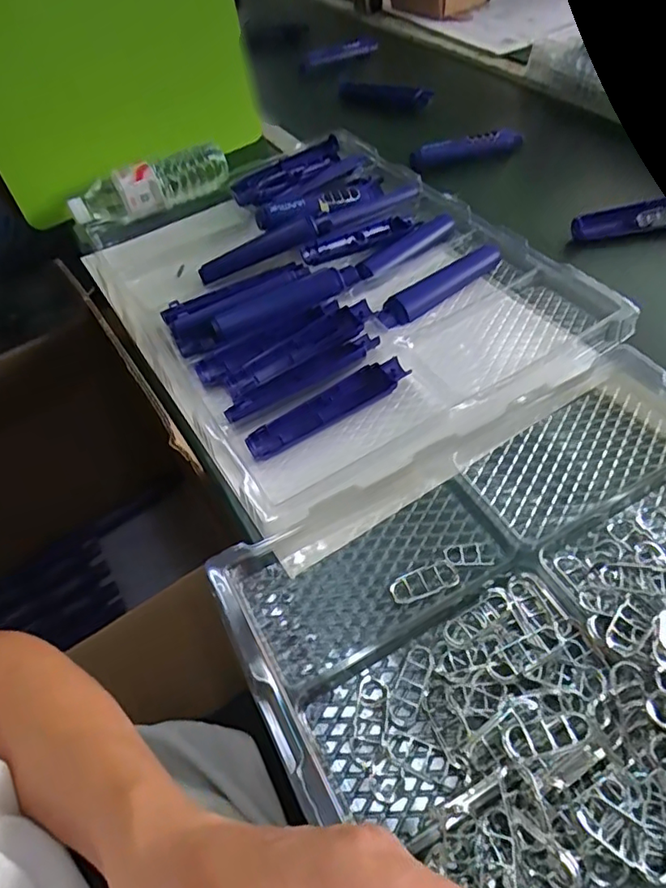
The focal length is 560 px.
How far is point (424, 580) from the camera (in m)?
0.410
